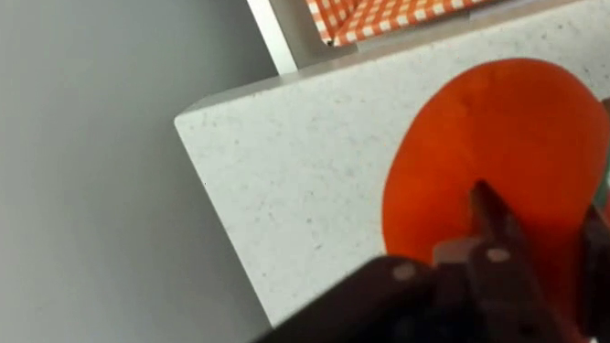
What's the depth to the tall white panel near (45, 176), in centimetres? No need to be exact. 39cm
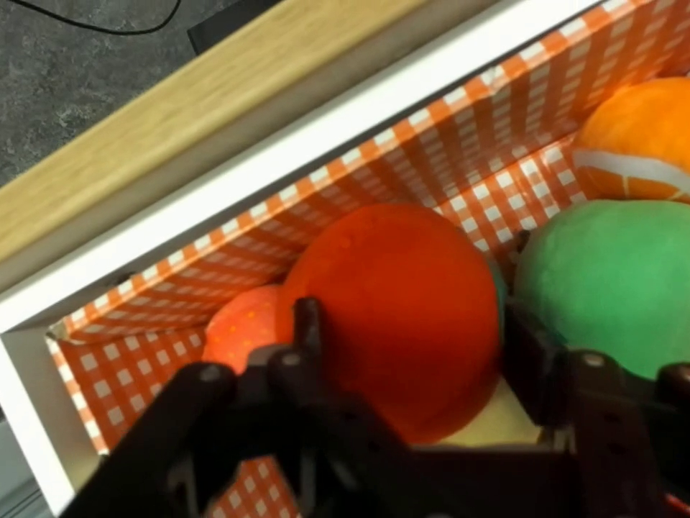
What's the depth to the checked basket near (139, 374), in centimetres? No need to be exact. 20cm
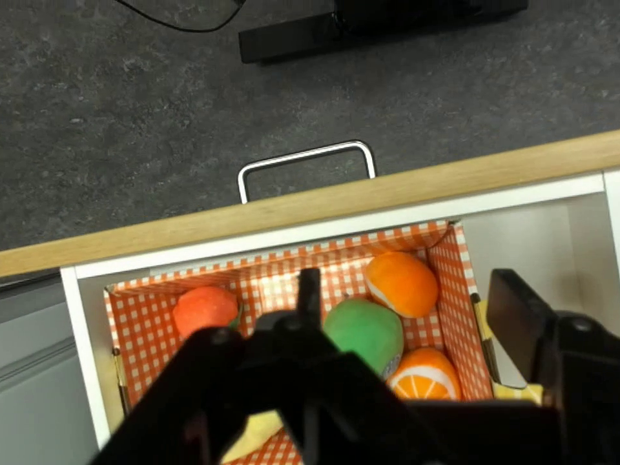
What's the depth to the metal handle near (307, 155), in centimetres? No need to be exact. 36cm
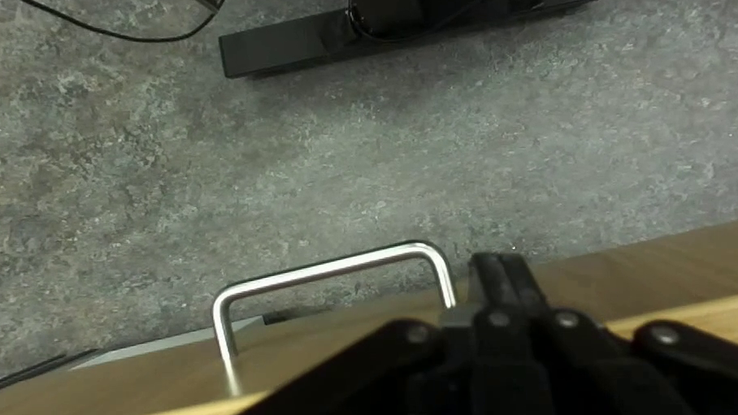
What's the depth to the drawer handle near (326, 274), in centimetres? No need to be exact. 26cm
